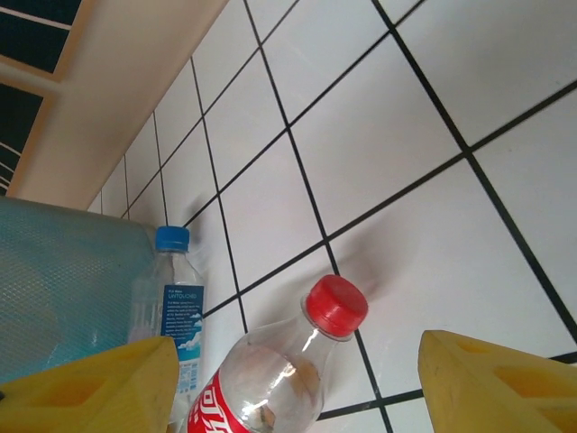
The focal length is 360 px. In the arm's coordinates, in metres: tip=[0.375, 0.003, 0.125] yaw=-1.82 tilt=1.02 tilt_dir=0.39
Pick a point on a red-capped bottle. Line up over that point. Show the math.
Red-capped bottle: at (280, 370)
Going straight down, the gripper lands at: (461, 337)
Error right in the picture ≈ -0.076 m
Error up in the picture ≈ -0.015 m
Picture right, in the arm's axes = (cos(yaw), sin(yaw)) = (cos(-1.82), sin(-1.82)) = (-0.247, -0.969)
Picture up, in the arm's axes = (-sin(yaw), cos(yaw)) = (0.969, -0.247)
Move = error right × picture right + error up × picture up = -0.076 × (-0.247, -0.969) + (-0.015) × (0.969, -0.247) = (0.004, 0.077) m
New position = tip + move = (0.375, 0.003) + (0.004, 0.077) = (0.379, 0.080) m
Distance to move = √(0.004² + 0.077²) = 0.077 m
Lined up before moving (within 0.02 m)? 0.077 ≥ 0.02, so no
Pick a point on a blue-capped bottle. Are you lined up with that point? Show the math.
Blue-capped bottle: at (172, 298)
Going straight down, the gripper lands at: (461, 337)
Error right in the picture ≈ -0.213 m
Error up in the picture ≈ 0.031 m
Picture right, in the arm's axes = (cos(yaw), sin(yaw)) = (cos(-1.82), sin(-1.82)) = (-0.247, -0.969)
Picture up, in the arm's axes = (-sin(yaw), cos(yaw)) = (0.969, -0.247)
Move = error right × picture right + error up × picture up = -0.213 × (-0.247, -0.969) + 0.031 × (0.969, -0.247) = (0.083, 0.199) m
New position = tip + move = (0.375, 0.003) + (0.083, 0.199) = (0.458, 0.202) m
Distance to move = √(0.083² + 0.199²) = 0.216 m
Lined up (within 0.02 m)? 0.216 ≥ 0.02, so no
